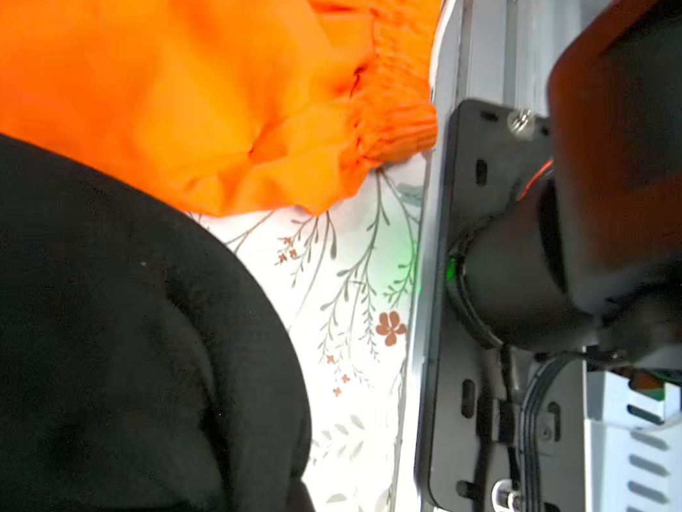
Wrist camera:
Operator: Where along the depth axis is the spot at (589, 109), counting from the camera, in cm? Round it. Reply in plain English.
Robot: From the lens, the spot at (589, 109) is about 13 centimeters away.
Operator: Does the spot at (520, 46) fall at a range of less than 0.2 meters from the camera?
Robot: No.
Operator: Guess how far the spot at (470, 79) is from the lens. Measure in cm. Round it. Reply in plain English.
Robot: The spot at (470, 79) has a depth from the camera of 28 centimeters.
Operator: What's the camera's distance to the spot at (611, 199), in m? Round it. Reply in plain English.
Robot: The z-distance from the camera to the spot at (611, 199) is 0.12 meters.
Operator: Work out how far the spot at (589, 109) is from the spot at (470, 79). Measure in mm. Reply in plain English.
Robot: The spot at (470, 79) lies at a distance from the spot at (589, 109) of about 166 millimeters.
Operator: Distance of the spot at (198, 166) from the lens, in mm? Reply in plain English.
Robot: The estimated depth of the spot at (198, 166) from the camera is 205 millimeters.
